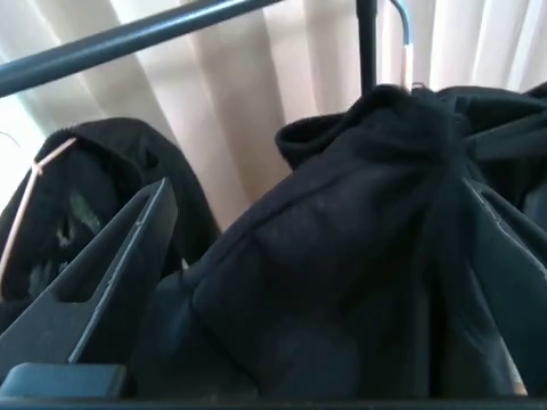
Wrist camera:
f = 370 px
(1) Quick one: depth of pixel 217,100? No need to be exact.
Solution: approximately 26 in
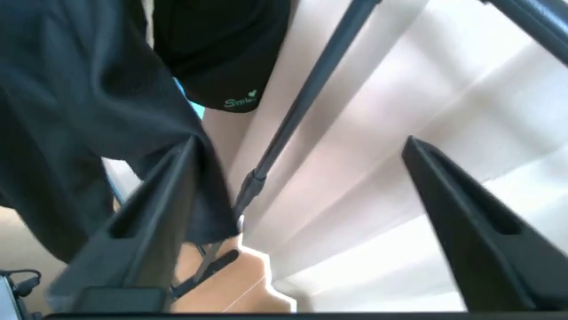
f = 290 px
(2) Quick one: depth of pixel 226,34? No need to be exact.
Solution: approximately 21 in
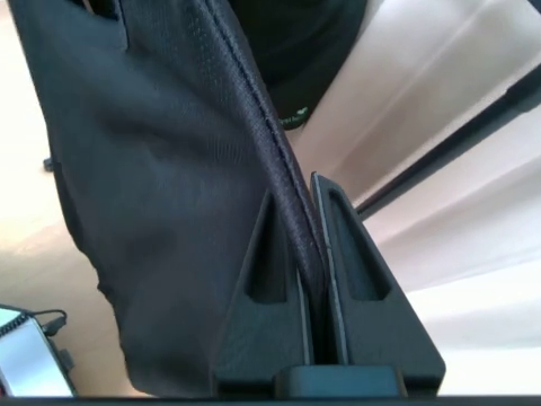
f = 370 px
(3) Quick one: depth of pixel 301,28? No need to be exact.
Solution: approximately 21 in
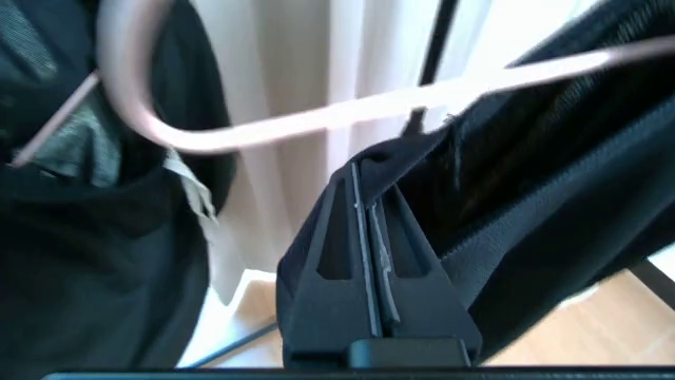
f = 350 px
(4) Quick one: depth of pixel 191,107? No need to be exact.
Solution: approximately 16 in
